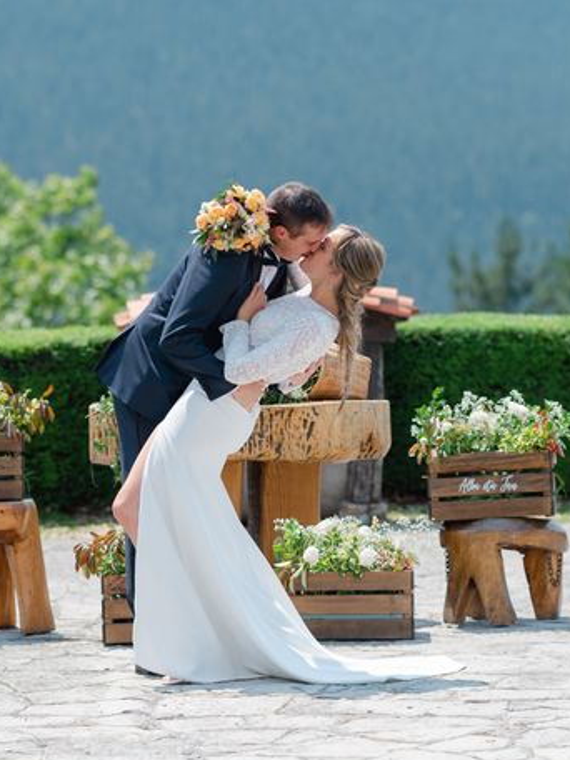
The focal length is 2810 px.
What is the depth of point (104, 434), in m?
14.408
